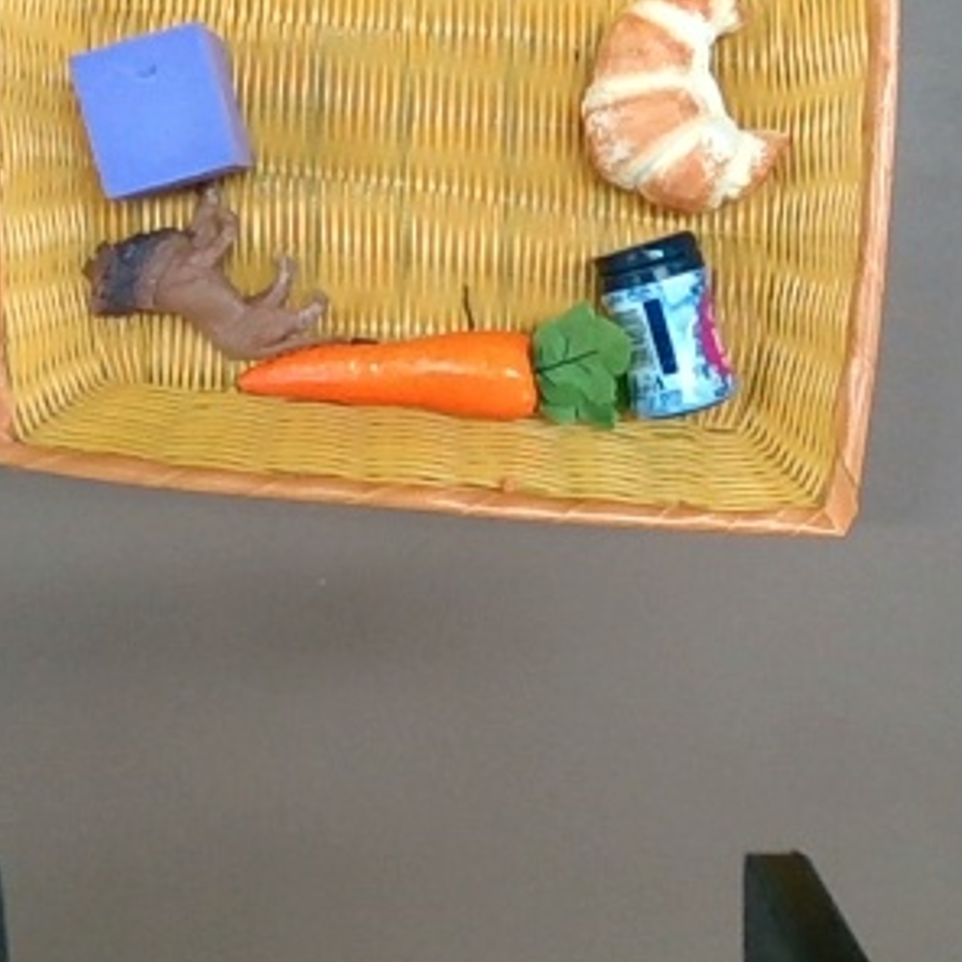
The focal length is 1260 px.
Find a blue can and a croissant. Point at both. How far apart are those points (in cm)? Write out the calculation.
Blue can: pixel (654, 284), depth ≈ 56.5 cm
Croissant: pixel (667, 144), depth ≈ 55.4 cm
Offset in the image plane ≈ 6.1 cm
Depth offset = 56.5 - 55.4 = 1.1 cm
Total distance = √(offset in the image plane² + depth offset²) = √(6.1² + 1.1²) = 6.2 cm
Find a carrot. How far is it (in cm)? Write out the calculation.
Pixel: (459, 372)
Edge pixels: (242, 373), (534, 373)
Span in pixels = 534 - 242 = 292 px
Actual span ≈ 14.0 cm
Distance = focal length · actual span / span in pixels = 1260 · 14.0 / 292 = 60.4 cm
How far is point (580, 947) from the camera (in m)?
0.654
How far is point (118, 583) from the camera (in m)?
0.639
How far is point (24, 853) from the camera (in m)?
0.659
